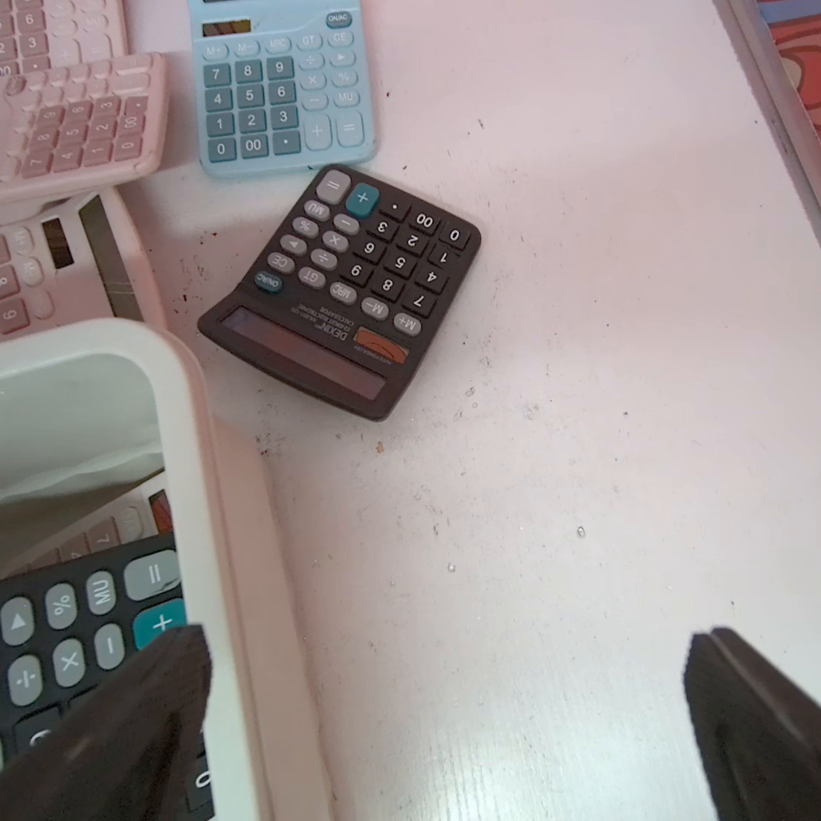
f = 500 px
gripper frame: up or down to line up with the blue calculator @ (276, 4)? up
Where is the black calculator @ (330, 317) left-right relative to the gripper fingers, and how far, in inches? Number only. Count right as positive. -3.1
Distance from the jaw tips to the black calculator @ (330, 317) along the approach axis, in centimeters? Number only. 21.6
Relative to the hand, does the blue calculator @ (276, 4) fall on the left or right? left
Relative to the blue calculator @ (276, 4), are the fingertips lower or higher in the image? lower
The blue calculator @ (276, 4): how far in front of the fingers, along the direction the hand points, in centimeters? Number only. 35.7
